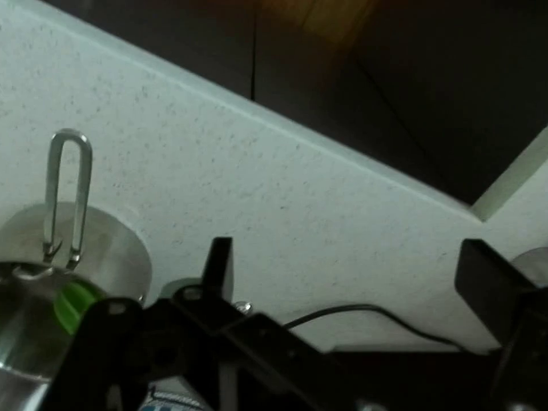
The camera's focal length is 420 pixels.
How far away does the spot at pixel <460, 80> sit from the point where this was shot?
663 millimetres
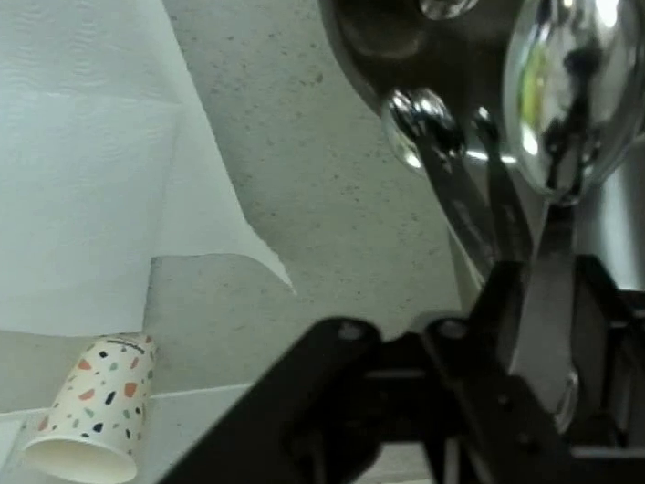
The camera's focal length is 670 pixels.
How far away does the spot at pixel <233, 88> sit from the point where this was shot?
407 millimetres
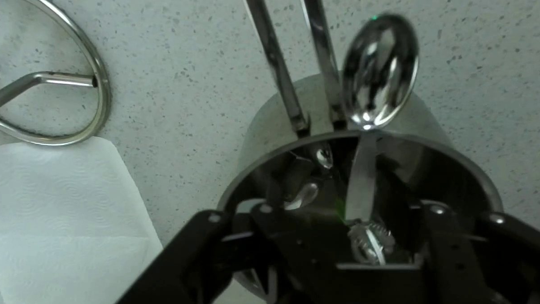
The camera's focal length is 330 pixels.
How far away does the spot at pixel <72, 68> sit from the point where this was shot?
262 millimetres
